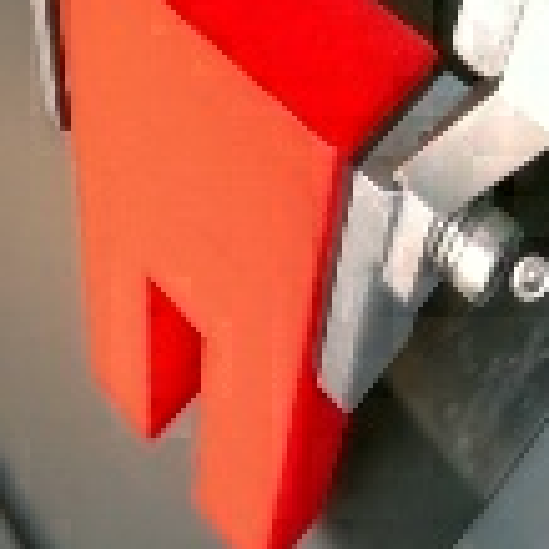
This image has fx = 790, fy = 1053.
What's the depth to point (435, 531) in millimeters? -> The depth is 227 millimeters.
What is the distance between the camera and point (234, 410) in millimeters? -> Depth: 155 millimeters.
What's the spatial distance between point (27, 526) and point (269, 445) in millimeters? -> Estimated: 214 millimeters.
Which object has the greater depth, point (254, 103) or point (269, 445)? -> The more distant is point (269, 445).
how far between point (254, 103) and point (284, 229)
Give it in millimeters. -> About 15 millimeters.
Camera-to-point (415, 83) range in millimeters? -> About 117 millimeters from the camera.
